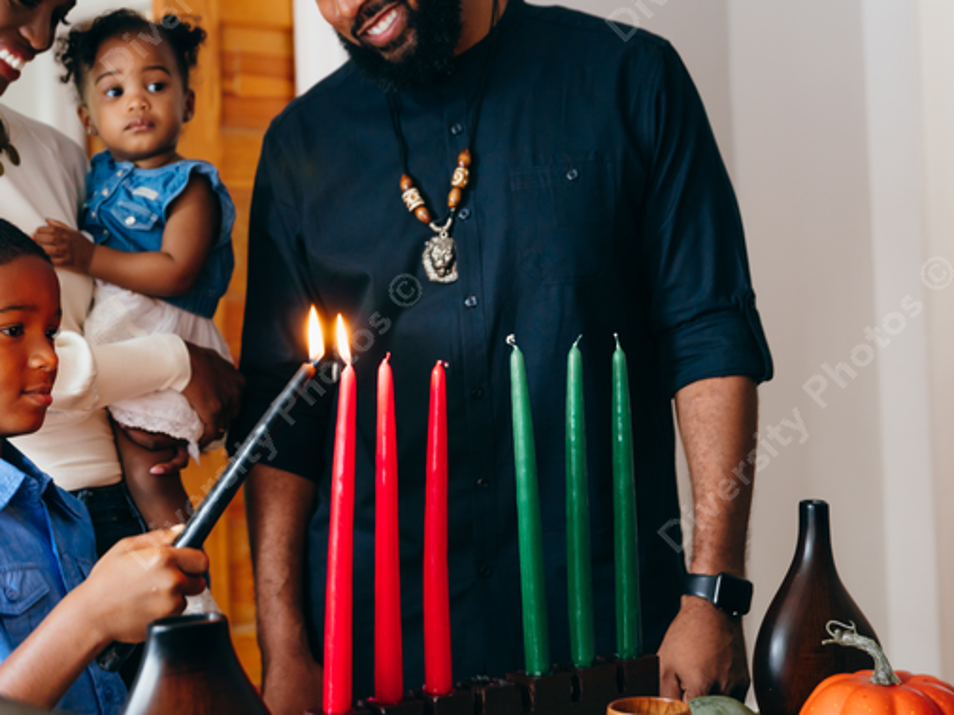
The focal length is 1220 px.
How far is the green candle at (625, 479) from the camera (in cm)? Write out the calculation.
Edges: (621, 345), (629, 660)
Actual span ≈ 22.0 cm
Span in the image = √((629 − 621)² + (660 − 345)²) = 315 px
Distance = focal length × actual span ÷ span in the image = 1220 × 22.0 ÷ 315 = 85.2 cm
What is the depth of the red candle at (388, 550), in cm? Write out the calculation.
Edges: (388, 354), (388, 702)
Actual span ≈ 21.8 cm
Span in the image = 702 − 354 = 348 px
Distance = focal length × actual span ÷ span in the image = 1220 × 21.8 ÷ 348 = 76.4 cm
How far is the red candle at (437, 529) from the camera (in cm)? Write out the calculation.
Edges: (439, 361), (437, 695)
Actual span ≈ 21.2 cm
Span in the image = √((439 − 437)² + (695 − 361)²) = 334 px
Distance = focal length × actual span ÷ span in the image = 1220 × 21.2 ÷ 334 = 77.4 cm
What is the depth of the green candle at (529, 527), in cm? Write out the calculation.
Edges: (514, 335), (533, 677)
Actual span ≈ 22.5 cm
Span in the image = √((533 − 514)² + (677 − 335)²) = 343 px
Distance = focal length × actual span ÷ span in the image = 1220 × 22.5 ÷ 343 = 80.0 cm
